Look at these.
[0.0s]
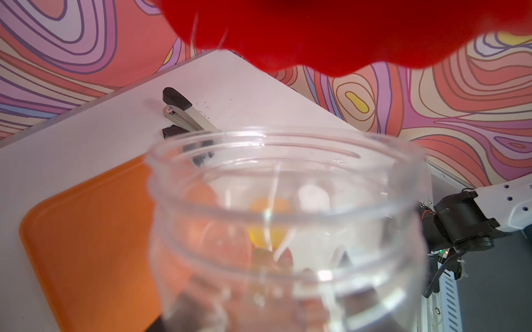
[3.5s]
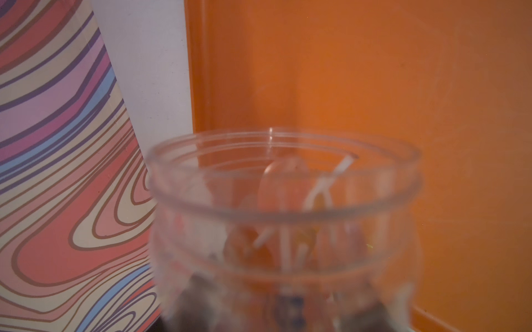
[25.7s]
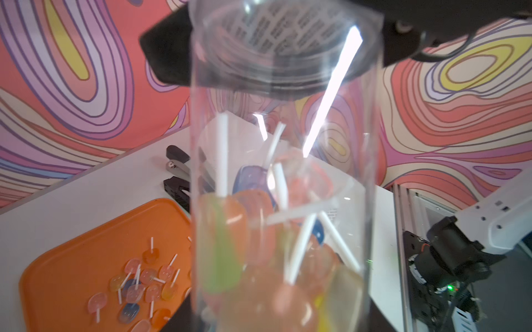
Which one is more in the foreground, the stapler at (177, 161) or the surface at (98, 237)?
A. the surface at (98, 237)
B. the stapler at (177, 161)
A
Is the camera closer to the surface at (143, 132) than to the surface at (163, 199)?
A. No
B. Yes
A
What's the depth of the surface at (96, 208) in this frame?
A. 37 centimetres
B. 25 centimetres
A
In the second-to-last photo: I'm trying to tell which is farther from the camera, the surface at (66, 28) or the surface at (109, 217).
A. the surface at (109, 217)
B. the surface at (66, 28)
A
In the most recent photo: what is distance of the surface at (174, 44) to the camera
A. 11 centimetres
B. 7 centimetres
B
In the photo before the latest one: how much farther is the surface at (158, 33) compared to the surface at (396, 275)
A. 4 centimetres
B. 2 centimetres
A
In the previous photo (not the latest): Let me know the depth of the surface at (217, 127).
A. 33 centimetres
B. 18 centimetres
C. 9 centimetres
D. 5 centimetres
B
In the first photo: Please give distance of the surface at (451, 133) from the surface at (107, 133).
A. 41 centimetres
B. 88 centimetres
B
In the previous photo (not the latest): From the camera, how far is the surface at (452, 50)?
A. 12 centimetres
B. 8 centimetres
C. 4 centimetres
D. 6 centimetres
B
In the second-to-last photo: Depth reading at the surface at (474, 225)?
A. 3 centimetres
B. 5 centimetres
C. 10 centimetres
C
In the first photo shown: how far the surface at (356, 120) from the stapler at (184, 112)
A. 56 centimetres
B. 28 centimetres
A
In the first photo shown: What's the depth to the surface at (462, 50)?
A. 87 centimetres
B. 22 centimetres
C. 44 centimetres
C
